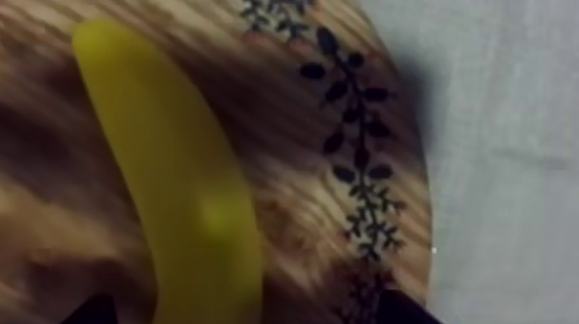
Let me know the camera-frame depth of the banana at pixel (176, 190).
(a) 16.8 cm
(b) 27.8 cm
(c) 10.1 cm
(a) 16.8 cm

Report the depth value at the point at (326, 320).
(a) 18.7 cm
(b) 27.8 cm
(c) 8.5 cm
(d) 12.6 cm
(a) 18.7 cm

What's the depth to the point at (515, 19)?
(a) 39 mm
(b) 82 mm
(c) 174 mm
(c) 174 mm

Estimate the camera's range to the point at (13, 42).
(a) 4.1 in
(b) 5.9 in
(b) 5.9 in

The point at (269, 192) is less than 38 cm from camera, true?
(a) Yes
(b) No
(a) Yes

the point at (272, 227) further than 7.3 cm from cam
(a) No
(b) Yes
(b) Yes

